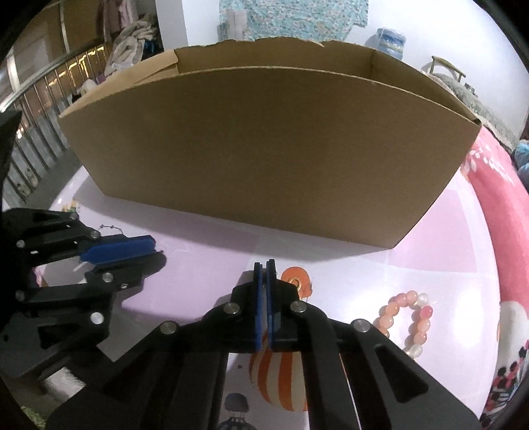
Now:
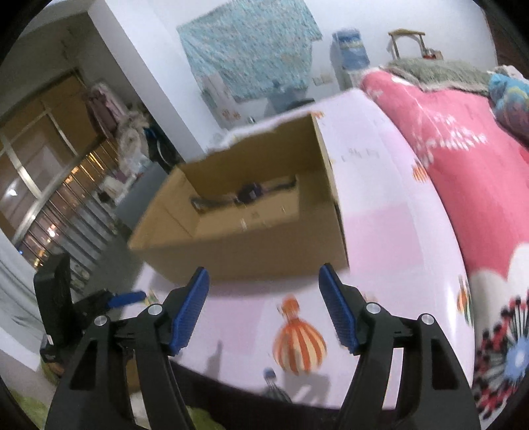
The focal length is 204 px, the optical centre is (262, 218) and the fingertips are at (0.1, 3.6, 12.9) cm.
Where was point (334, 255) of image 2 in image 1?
[395, 225]
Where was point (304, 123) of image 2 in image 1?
[358, 51]
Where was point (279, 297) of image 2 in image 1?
[276, 260]
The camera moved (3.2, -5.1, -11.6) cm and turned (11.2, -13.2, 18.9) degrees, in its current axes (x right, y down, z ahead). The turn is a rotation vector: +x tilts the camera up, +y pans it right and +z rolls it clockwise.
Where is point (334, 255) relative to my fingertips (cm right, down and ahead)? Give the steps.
In image 1: (395, 225)
Lens distortion: too large to triangulate
Depth by eye ≈ 19.3 cm
Right of the camera ≈ 7.2 cm
Down from the camera ≈ 3.7 cm
From the fingertips = (right, down, depth) - fingertips = (7.2, 3.7, 19.3) - (0.1, 3.6, 12.9) = (7.1, 0.1, 6.4) cm
Between the fingers? no
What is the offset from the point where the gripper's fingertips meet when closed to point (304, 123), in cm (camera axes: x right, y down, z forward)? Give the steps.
In image 1: (358, 51)
Lens distortion: too large to triangulate
Depth by eye ≈ 30.1 cm
Right of the camera ≈ 6.8 cm
Down from the camera ≈ -15.4 cm
From the fingertips = (right, down, depth) - fingertips = (6.8, -15.4, 30.1) - (0.1, 3.6, 12.9) = (6.7, -19.0, 17.2) cm
Between the fingers? no
